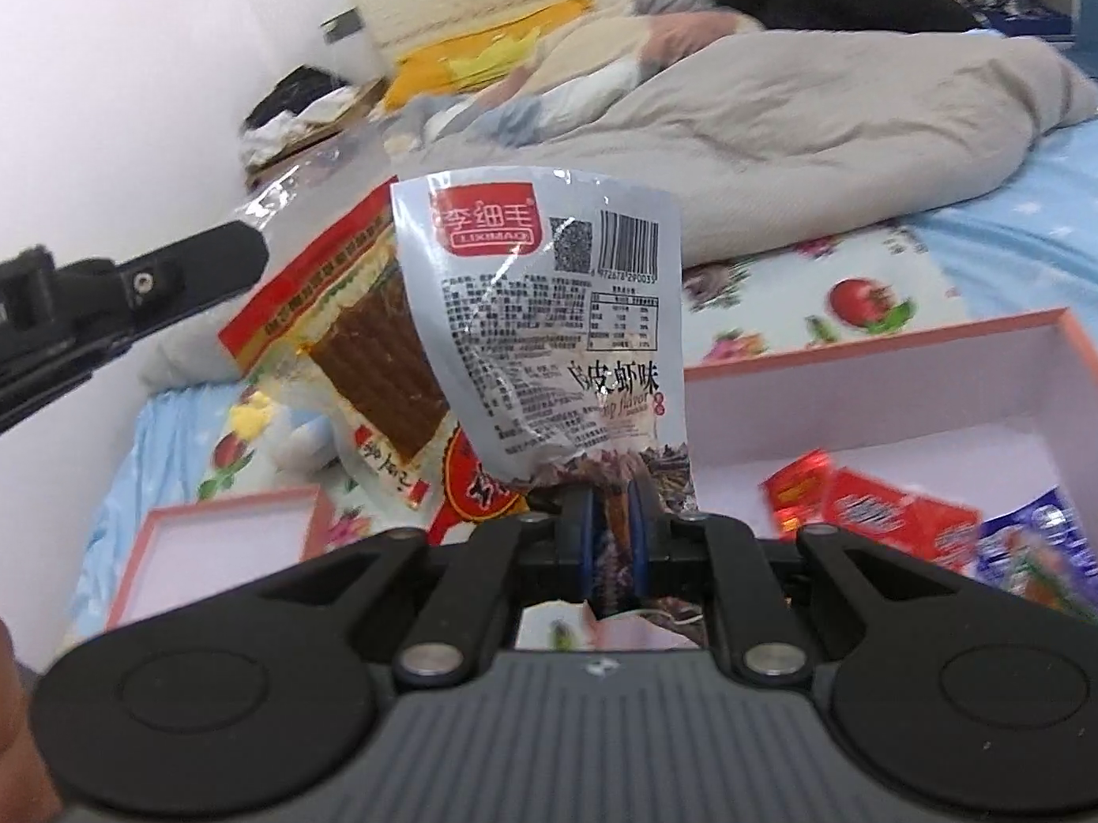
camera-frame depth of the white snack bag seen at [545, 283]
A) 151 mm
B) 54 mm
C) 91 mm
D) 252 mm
A
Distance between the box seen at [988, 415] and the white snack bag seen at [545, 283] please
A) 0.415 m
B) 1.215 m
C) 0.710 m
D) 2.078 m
A
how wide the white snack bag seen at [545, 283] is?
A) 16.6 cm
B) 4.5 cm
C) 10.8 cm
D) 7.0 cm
D
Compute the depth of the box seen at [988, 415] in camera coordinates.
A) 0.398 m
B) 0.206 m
A
